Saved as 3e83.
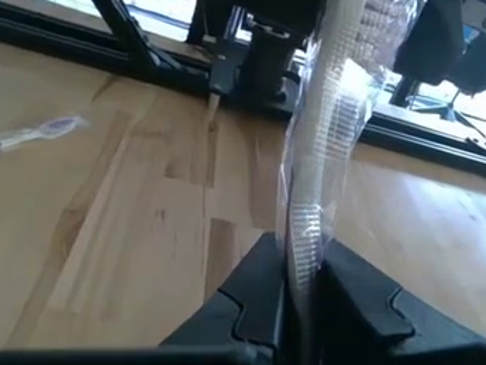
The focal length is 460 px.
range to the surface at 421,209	47.1 cm
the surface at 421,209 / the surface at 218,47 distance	33.2 cm
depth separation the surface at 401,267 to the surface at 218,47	22.9 cm
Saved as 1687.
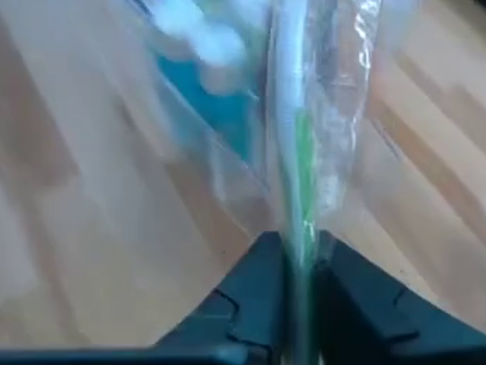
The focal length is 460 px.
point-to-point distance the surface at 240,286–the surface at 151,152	21.6 cm
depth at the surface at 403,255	25.2 cm
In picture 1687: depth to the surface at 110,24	32.7 cm
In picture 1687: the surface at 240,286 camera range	7.5 cm
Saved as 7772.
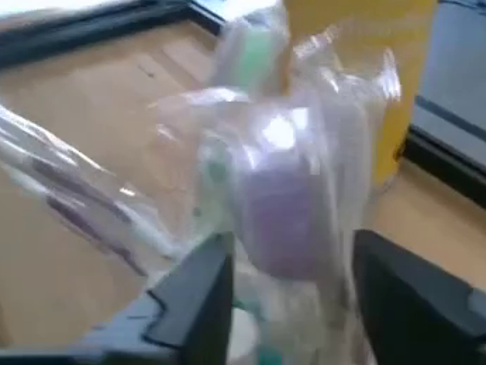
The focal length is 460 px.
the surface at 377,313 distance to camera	9.0 cm
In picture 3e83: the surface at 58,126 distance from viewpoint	39.6 cm
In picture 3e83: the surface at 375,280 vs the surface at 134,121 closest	The surface at 375,280
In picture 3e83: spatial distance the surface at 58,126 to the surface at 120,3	17.4 cm
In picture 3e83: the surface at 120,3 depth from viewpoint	48.8 cm
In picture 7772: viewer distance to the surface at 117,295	29.2 cm
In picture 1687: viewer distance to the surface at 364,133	28.8 cm
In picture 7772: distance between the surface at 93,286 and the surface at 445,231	24.3 cm
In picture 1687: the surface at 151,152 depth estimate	28.0 cm
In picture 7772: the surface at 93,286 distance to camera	29.8 cm
